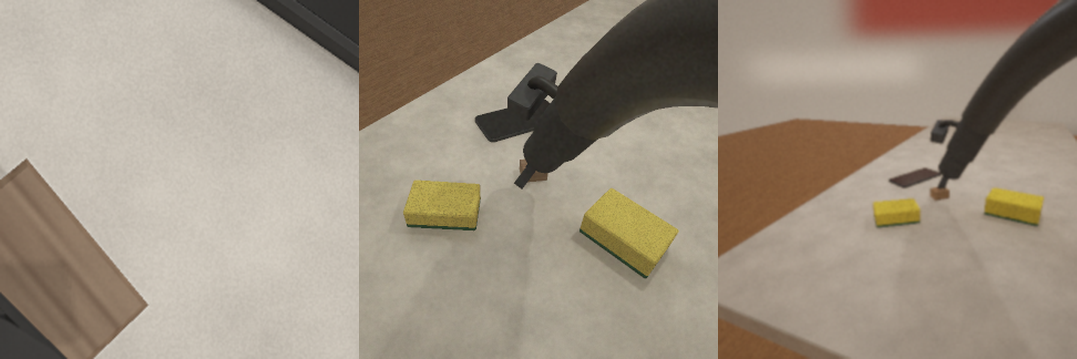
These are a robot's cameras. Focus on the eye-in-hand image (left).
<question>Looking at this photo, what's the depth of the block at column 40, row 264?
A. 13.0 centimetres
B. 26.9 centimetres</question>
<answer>A</answer>
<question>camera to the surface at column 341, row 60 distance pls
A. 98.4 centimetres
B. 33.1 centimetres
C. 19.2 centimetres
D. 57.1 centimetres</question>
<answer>C</answer>
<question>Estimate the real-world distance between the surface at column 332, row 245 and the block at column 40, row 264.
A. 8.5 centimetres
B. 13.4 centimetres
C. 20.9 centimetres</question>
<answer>A</answer>
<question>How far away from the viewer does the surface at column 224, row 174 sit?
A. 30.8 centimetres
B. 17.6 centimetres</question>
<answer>B</answer>
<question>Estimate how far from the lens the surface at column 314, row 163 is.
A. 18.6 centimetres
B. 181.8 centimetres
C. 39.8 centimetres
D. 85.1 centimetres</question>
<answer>A</answer>
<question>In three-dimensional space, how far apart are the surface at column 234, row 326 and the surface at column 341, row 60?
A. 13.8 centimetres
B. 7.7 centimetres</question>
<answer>B</answer>
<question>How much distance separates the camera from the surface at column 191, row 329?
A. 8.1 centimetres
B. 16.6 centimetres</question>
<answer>B</answer>
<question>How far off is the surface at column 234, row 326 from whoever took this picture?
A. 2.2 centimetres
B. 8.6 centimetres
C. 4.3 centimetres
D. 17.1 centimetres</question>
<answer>D</answer>
